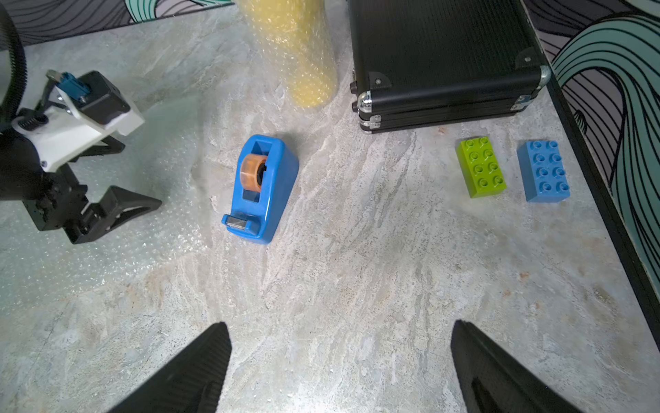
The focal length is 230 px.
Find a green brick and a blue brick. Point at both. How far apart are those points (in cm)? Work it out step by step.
Green brick: at (482, 166), depth: about 26.8 cm
Blue brick: at (543, 171), depth: about 26.0 cm
Difference across the image: about 6.5 cm
Depth difference = 26.8 - 26.0 = 0.8 cm
Straight-line distance = sqrt(difference across the image^2 + depth difference^2) = sqrt(6.5^2 + 0.8^2) = 6.5 cm
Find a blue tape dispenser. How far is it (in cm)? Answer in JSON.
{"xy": [260, 186], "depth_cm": 27.4}
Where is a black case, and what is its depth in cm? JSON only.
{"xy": [443, 60], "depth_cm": 26.8}
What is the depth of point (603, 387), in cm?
21.7
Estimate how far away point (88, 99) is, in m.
0.213
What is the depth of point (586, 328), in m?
0.232
